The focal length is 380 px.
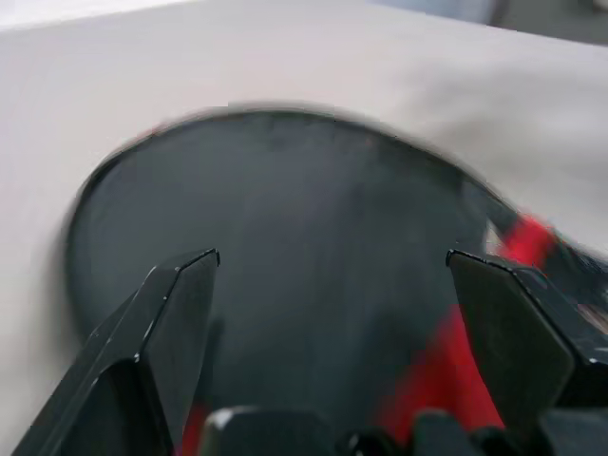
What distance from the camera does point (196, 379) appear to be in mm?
79

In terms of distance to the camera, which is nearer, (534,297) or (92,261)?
(534,297)

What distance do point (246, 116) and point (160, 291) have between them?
0.598 feet

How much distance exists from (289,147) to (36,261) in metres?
0.134

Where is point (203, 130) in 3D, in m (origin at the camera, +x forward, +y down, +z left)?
(0.218, -0.058, 0.058)

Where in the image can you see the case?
(313, 210)

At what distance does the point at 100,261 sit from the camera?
0.130 meters

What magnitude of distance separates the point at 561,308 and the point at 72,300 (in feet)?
0.437

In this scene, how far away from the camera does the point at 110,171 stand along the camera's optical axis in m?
0.174

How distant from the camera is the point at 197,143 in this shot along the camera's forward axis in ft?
0.678

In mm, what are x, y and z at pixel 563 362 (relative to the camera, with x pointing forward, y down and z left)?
(61, 22, -43)

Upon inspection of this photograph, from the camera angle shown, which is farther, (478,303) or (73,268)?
(73,268)

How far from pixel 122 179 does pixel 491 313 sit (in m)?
0.159

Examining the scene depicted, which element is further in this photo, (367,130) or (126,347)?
(367,130)

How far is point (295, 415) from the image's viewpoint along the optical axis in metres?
0.054

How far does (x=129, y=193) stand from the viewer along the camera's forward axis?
0.163m

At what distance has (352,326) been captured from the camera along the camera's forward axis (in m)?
0.116

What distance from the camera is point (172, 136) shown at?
0.685ft
